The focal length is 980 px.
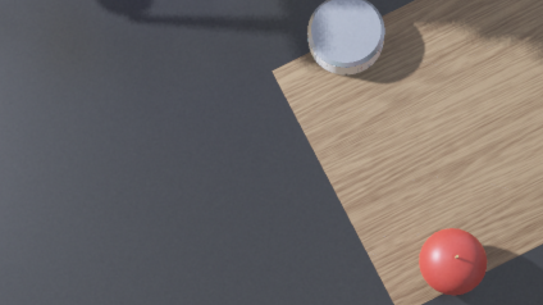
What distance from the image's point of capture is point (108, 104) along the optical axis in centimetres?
112.2

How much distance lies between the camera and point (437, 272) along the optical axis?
995 millimetres

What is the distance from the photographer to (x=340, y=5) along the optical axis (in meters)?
1.09

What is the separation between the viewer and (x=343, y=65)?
107.9cm

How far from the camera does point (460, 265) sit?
0.99 meters

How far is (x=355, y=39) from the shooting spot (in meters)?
1.08

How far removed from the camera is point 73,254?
1083mm

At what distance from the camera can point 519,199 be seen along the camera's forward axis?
1.06m
